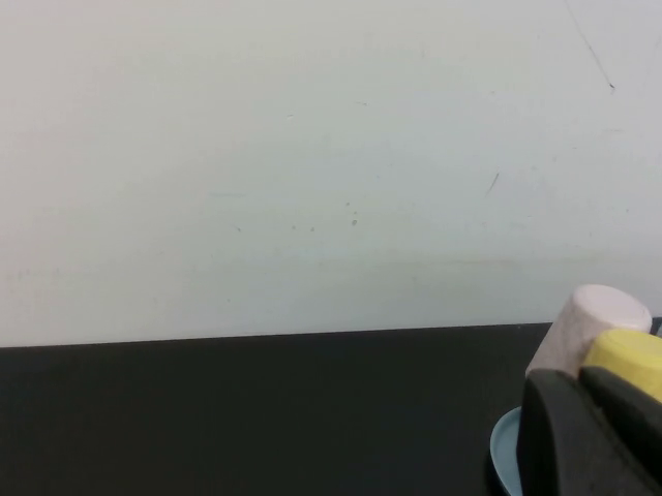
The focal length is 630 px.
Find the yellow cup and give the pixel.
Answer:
(626, 357)

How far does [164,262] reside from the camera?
1.988 feet

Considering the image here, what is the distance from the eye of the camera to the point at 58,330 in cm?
60.5

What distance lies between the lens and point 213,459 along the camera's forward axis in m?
0.490

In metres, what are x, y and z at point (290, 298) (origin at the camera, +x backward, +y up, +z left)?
(-0.666, -0.047, 0.046)

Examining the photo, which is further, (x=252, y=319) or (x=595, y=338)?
(x=252, y=319)

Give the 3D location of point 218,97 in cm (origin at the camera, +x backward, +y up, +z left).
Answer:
(-54.9, 13.6, 10.0)

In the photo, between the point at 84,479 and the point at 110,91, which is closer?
the point at 84,479

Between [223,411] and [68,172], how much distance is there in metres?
0.245

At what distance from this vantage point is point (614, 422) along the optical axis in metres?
0.096

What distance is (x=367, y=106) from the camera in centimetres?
59.4

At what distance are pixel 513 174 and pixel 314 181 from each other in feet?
0.727

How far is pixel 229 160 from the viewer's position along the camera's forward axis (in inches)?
22.75

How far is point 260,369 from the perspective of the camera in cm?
61.6

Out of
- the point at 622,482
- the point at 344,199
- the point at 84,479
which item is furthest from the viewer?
the point at 344,199

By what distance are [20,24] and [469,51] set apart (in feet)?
1.262

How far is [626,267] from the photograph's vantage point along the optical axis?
31.19 inches

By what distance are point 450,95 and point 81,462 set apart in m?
0.454
